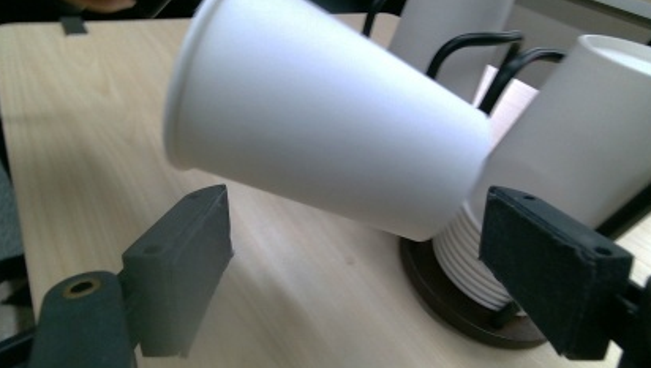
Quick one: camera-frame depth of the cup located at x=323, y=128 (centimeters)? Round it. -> 10 centimeters
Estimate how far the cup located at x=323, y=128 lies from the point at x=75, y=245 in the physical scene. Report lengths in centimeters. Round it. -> 17 centimeters
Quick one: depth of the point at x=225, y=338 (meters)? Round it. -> 0.16 meters
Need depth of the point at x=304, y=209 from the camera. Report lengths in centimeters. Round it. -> 24 centimeters
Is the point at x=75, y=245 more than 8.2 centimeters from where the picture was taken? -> Yes
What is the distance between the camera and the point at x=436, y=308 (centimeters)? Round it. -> 19 centimeters
